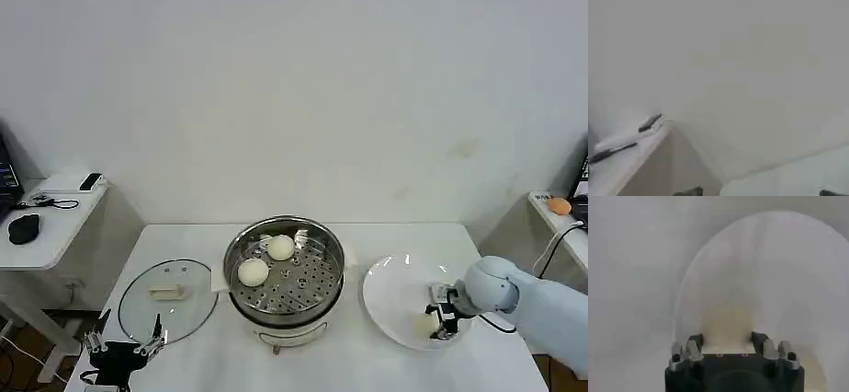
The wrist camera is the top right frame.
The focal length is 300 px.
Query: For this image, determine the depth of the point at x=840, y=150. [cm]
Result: I'd estimate 67.7 centimeters.
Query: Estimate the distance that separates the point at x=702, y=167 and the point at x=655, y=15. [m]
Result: Best guess: 0.394 meters.
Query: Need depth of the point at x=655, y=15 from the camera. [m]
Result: Somewhere near 0.724 meters.
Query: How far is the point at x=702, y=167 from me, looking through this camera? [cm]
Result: That's 80.5 centimeters.
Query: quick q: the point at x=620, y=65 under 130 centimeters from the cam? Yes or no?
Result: Yes
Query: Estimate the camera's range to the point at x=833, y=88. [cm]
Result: Its depth is about 66.8 centimeters.
